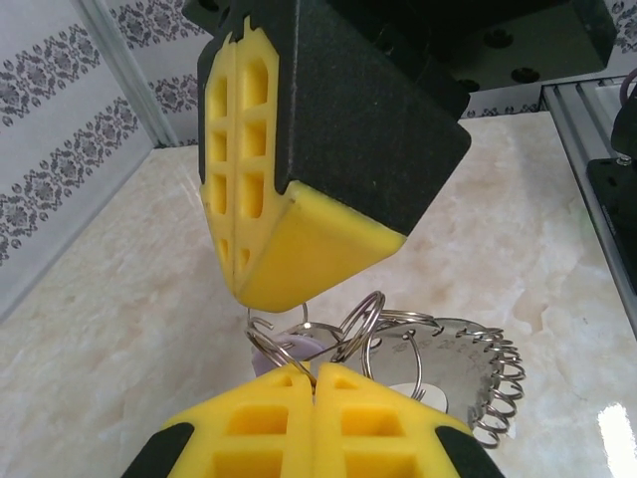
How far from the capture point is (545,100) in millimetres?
593

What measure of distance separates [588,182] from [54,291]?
0.693 m

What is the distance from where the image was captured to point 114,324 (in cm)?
46.3

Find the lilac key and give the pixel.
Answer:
(286, 349)

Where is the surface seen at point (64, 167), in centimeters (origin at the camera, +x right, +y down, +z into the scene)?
(-41.2, -12.4, 64.5)

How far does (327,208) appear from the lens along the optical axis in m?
0.077

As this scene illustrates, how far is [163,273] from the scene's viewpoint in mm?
508

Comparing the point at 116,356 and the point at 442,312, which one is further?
the point at 116,356

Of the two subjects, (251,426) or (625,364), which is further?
(625,364)

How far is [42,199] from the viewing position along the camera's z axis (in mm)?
610

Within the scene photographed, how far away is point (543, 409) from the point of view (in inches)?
11.45

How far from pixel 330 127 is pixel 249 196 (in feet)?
0.085

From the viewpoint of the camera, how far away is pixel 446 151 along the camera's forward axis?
0.093m

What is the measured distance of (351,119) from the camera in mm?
76

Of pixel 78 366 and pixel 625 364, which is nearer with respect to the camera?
pixel 625 364

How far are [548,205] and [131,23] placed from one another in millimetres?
731

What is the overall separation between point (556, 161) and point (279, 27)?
516 mm

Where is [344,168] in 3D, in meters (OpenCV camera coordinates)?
(0.006, -0.014, 0.077)
